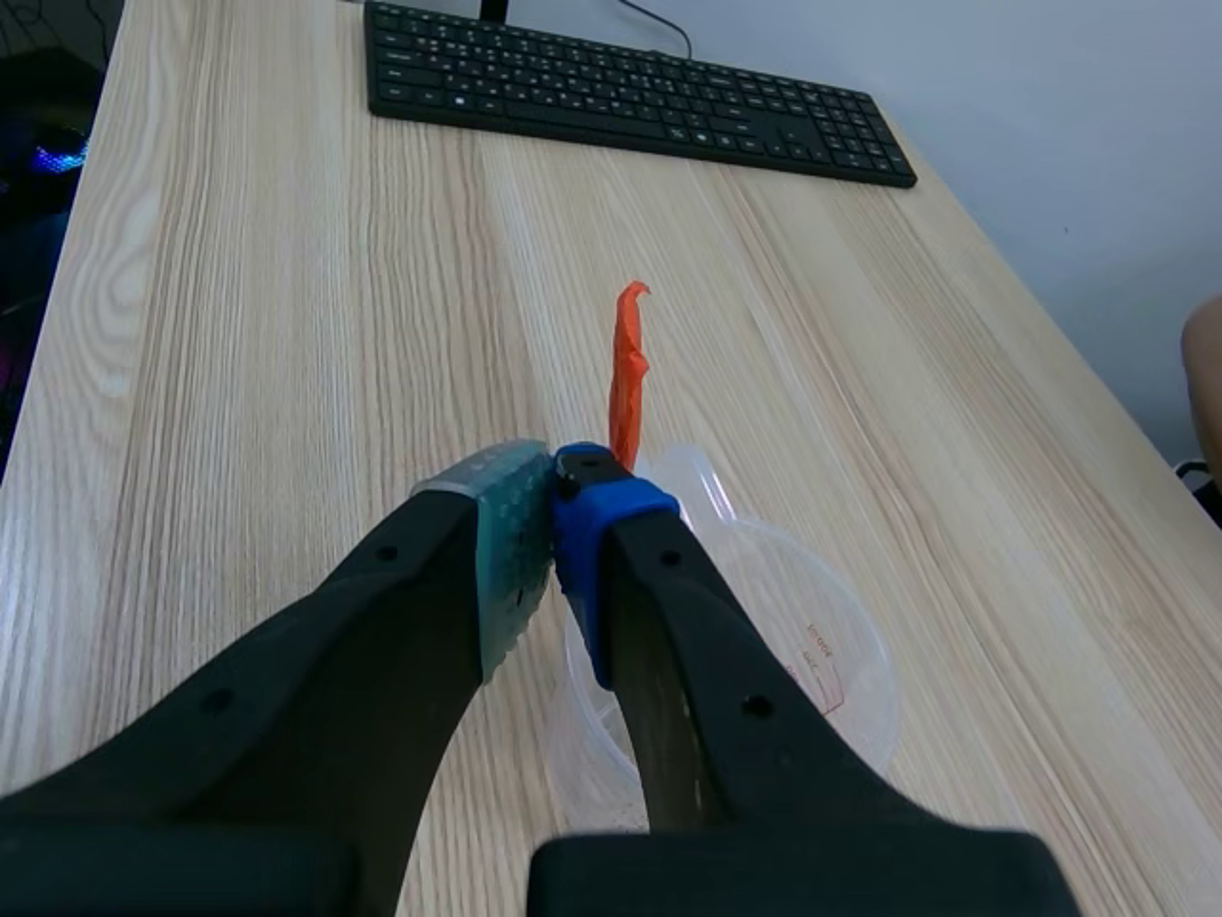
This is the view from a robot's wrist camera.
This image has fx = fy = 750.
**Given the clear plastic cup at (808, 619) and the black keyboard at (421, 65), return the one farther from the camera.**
black keyboard

